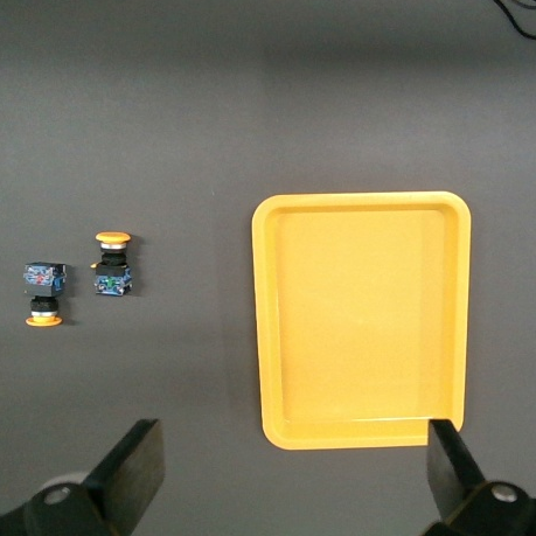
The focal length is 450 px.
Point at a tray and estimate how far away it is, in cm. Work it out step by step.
Location: (361, 273)
Endpoints: (360, 194), (366, 446)
Apparent size = sqrt((366 - 360)**2 + (446 - 194)**2) = 252 px
Actual size ~ 33.3 cm
Depth = focal length * actual size / apparent size = 450 * 33.3 / 252 = 59.5 cm
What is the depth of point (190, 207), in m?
0.57
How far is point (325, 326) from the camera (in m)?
0.60
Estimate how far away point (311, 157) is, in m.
0.56
